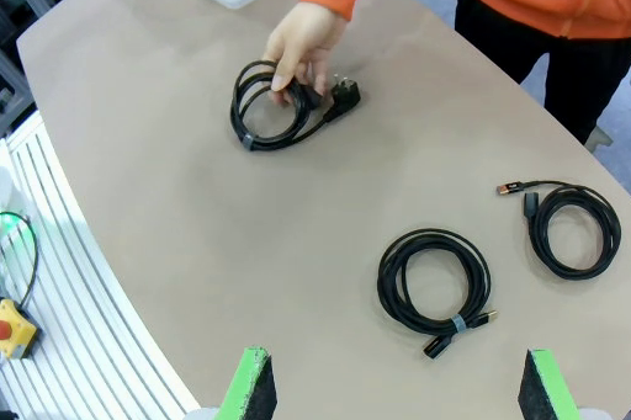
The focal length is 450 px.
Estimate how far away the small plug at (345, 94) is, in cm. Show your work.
Physical size ≈ 5.2 cm
Edges: (326, 111), (357, 85)
Apparent size = sqrt((357 - 326)^2 + (111 - 85)^2) = 40 px
Distance from the camera = focal length * physical size / apparent size = 450 * 5.2 / 40 = 58.5 cm
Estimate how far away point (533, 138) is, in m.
0.578
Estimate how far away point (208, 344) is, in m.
0.487
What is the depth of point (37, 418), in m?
0.572
